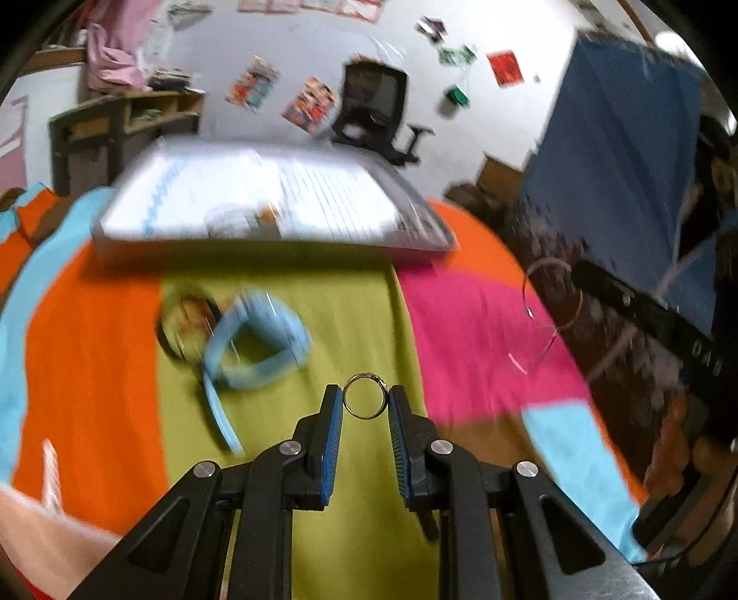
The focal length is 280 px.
I wonder if the point at (315,516) is further away from the camera than the point at (354,468).
a: Yes
b: No
b
Which object, the point at (423,184) or the point at (153,191), has more distance to the camera?
a: the point at (423,184)
b: the point at (153,191)
a
How far does the point at (454,312) lie from the point of view of this shot?
a: 46.3cm
b: 29.2cm
b
Between the point at (422,447) and the point at (485,427), what's closest to the camera?
a: the point at (485,427)
b: the point at (422,447)
b
